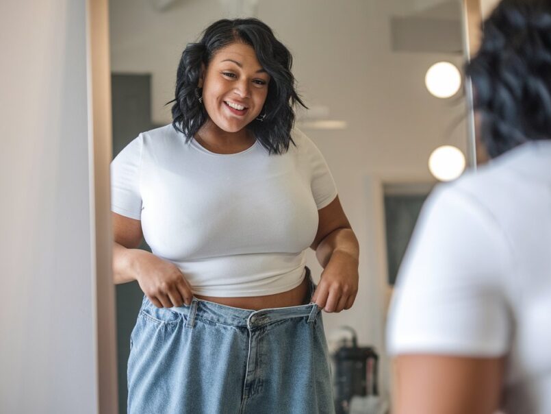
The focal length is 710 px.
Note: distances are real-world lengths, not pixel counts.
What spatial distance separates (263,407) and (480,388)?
2.71ft

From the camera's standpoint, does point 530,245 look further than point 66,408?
No

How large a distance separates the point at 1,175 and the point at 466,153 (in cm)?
97

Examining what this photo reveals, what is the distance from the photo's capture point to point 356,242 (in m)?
1.43

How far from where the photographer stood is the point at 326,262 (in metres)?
1.35

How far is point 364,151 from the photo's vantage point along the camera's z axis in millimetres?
1462

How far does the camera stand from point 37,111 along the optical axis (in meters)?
1.38

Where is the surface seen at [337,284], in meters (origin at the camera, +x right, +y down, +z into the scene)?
(0.12, 0.15, 1.38)

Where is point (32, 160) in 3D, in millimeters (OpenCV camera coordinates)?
(-464, -88, 1371)

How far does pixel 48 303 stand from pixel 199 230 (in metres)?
0.34

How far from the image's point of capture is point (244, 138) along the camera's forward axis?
4.32ft

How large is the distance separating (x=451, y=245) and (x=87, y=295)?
3.35 feet

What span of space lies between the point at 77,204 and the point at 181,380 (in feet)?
1.30

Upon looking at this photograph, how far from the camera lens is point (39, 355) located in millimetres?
1363

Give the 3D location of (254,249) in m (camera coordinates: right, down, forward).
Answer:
(-0.04, 0.08, 1.28)

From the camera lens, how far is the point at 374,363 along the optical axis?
1441 millimetres

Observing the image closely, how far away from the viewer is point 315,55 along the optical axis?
1.42 m

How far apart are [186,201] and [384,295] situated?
46 cm

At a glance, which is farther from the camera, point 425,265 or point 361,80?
point 361,80

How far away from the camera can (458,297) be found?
48 cm

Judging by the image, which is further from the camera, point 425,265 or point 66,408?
point 66,408
